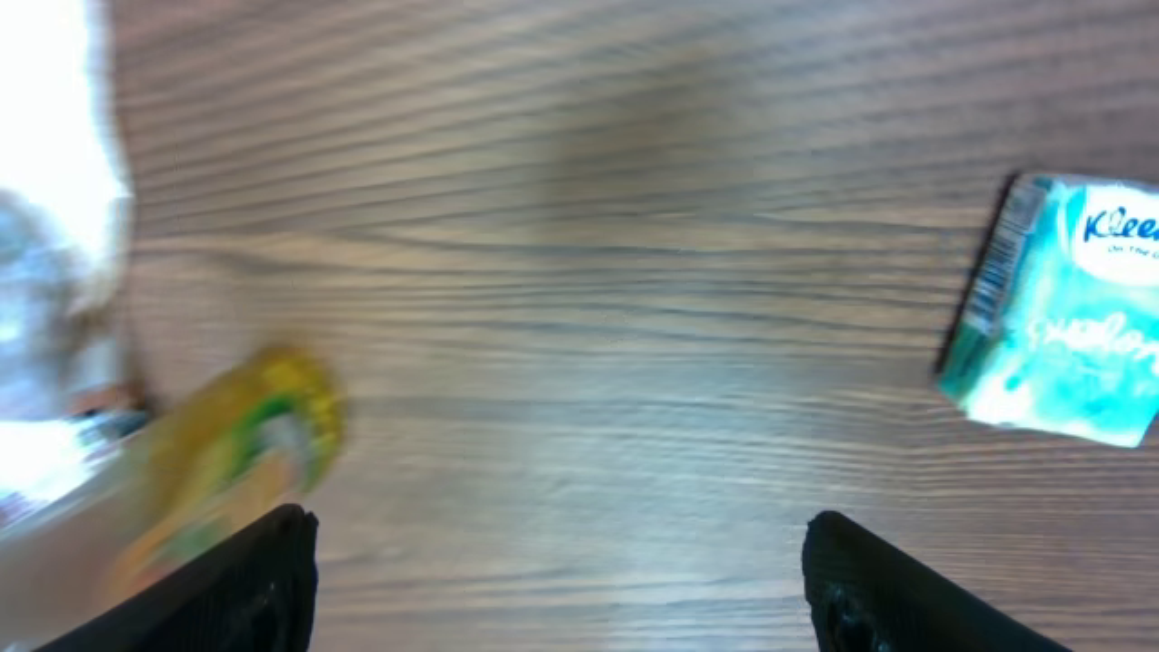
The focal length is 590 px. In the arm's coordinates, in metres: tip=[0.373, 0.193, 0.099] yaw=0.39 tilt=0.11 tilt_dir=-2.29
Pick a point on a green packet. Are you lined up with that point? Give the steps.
Green packet: pixel (1053, 354)
Where the gripper would land: (610, 278)
Gap right in the picture ≈ 0.121 m
Gap up in the picture ≈ -0.004 m
Picture right, in the arm's axes = (cos(yaw), sin(yaw)) = (cos(0.39), sin(0.39)) = (0.925, 0.380)
Picture up, in the arm's axes = (-sin(yaw), cos(yaw)) = (-0.380, 0.925)
Move = gap right * picture right + gap up * picture up = 0.121 * (0.925, 0.380) + (-0.004) * (-0.380, 0.925) = (0.113, 0.042) m
New position = tip + move = (0.373, 0.193) + (0.113, 0.042) = (0.486, 0.235) m
Distance to move = sqrt(0.113^2 + 0.042^2) = 0.121 m
Lined up (within 0.02 m)? 0.121 >= 0.02, so no
